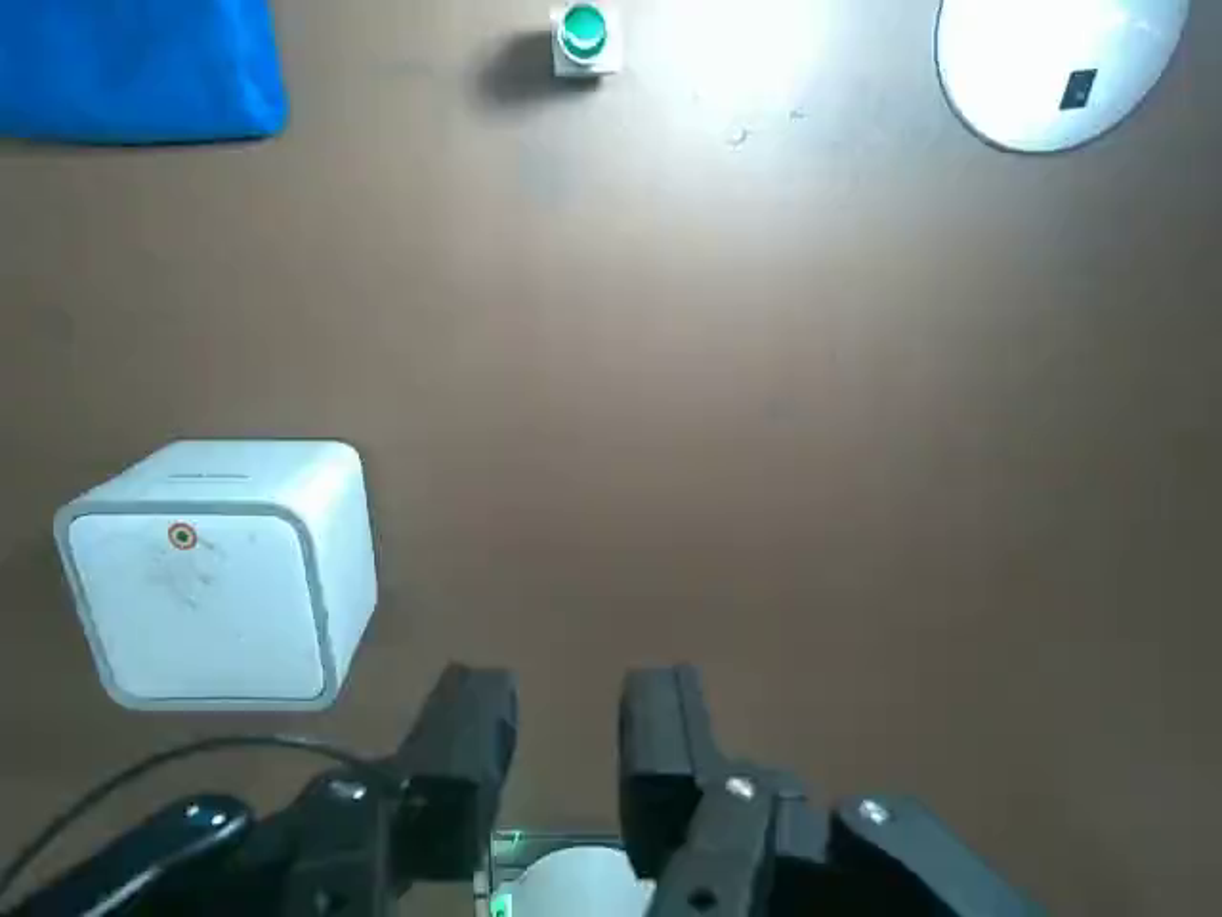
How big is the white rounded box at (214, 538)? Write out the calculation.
Physical size ≈ 17.9 cm
Opposite edges: (213, 440), (216, 707)
Size in pixels = √((216 − 213)² + (707 − 440)²) = 267 px
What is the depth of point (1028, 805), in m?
0.68
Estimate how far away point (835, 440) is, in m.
0.54
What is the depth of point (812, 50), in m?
0.44
